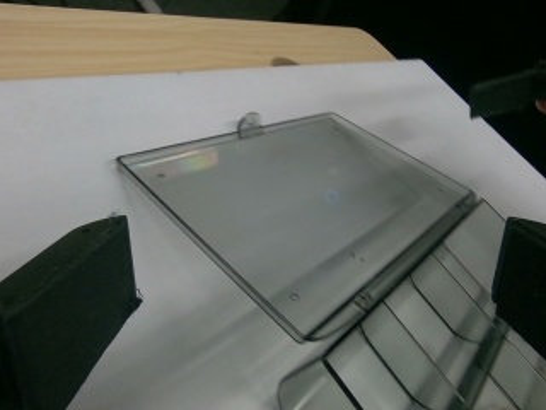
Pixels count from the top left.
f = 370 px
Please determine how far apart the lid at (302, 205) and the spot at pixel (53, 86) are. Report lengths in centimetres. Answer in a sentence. The real-world distance between the lid at (302, 205) and the spot at pixel (53, 86) is approximately 14.9cm.
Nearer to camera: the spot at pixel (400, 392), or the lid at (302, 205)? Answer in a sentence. Comparing the spot at pixel (400, 392) and the lid at (302, 205), the smaller distance from the camera belongs to the spot at pixel (400, 392).
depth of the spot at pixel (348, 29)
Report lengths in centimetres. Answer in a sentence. The z-distance from the camera to the spot at pixel (348, 29) is 51.8cm.
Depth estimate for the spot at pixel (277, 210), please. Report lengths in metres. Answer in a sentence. Seen from the camera, the spot at pixel (277, 210) lies at a depth of 0.212m.
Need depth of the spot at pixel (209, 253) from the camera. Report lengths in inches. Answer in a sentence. The camera is separated from the spot at pixel (209, 253) by 6.8in.
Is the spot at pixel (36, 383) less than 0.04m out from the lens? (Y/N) N
